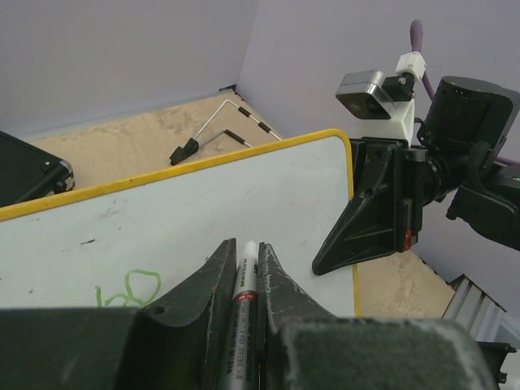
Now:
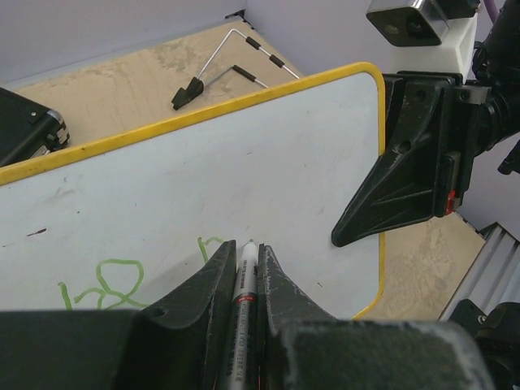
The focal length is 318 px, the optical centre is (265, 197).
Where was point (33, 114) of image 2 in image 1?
[47, 163]
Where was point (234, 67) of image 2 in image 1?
[226, 131]
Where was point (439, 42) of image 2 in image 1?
[389, 117]
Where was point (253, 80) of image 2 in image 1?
[243, 143]
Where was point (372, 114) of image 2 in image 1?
[342, 167]
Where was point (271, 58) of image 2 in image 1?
[260, 124]
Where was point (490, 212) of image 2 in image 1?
[457, 264]
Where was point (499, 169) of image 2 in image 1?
[447, 216]
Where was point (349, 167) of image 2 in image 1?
[326, 208]
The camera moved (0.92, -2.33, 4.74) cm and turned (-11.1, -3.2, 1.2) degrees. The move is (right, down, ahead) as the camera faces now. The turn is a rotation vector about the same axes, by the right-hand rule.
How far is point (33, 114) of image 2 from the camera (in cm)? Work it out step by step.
In image 1: (47, 163)
Lens distortion: small
Without the rotation = (47, 163) rotated by (11.1, 3.2, -1.2) degrees = (63, 106)
Disparity in x = 63 - 33 = 30 px
Pixels from centre = 63 - 265 = -202 px
Depth = (focal length * move right - pixels from centre * move ahead) / disparity = (318 * 0.92 - (-202) * 4.74) / 30 = (292.56 - (-957.48)) / 30 = 1250.04 / 30 = 41.7 cm
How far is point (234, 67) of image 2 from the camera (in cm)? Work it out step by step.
In image 1: (226, 131)
Lens distortion: small
Without the rotation = (226, 131) rotated by (11.1, 3.2, -1.2) degrees = (240, 64)
Disparity in x = 240 - 234 = 6 px, too small to triangulate
Depth ≈ 63.9 cm
